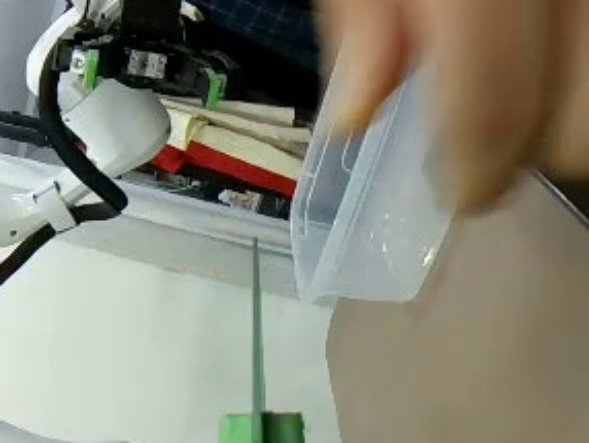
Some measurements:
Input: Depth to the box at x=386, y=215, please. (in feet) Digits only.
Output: 1.9
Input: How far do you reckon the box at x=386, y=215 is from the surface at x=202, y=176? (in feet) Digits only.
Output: 5.1
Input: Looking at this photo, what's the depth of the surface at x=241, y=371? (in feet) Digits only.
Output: 6.6
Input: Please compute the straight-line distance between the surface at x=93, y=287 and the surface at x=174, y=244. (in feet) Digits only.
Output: 0.8
